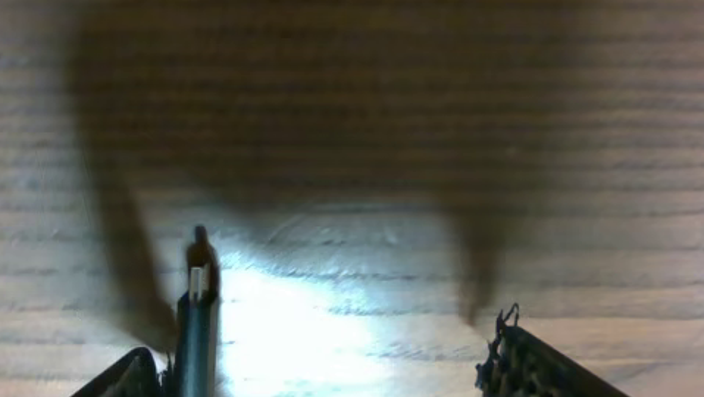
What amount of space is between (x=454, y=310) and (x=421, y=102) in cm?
4.7

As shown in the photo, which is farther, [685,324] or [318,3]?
[685,324]

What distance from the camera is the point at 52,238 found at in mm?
87

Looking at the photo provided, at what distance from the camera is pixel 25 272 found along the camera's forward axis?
3.49 inches

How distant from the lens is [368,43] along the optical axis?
0.082 meters

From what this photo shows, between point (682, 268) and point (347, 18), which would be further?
point (682, 268)

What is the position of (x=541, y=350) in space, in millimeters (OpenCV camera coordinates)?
(33, 26, 85)

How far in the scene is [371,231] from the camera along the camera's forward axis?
9.6cm

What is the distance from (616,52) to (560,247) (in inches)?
1.55

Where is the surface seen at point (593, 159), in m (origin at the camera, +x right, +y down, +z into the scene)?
(0.046, -0.008, 0.096)

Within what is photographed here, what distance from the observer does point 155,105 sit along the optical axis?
0.081 meters

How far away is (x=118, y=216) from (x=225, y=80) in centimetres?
3.4

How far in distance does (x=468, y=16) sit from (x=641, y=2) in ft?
0.098

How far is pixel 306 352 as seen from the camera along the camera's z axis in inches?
4.14

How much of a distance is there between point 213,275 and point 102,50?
46 mm

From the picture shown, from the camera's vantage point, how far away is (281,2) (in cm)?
7.8

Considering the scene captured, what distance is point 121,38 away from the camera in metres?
0.076

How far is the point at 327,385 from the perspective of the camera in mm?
110

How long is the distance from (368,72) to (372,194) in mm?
23

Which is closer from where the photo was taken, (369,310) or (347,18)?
(347,18)

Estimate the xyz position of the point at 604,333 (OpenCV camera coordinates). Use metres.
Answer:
(0.058, 0.031, 0.114)
